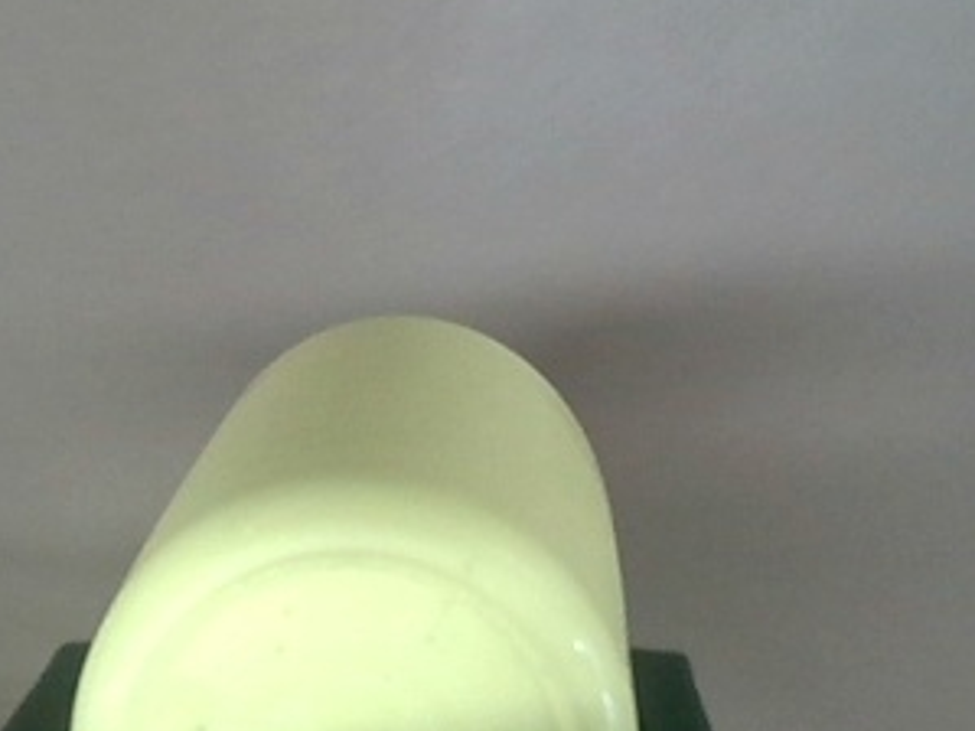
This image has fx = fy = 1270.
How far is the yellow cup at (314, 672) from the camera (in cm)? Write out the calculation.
Actual span ≈ 5.2 cm
Opposite edges: (86, 672), (627, 672)
Apparent span = 627 − 86 = 541 px
Distance = focal length × actual span / apparent span = 1270 × 5.2 / 541 = 12.2 cm
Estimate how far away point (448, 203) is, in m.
0.362
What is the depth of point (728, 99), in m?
0.350
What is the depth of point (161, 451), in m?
0.380
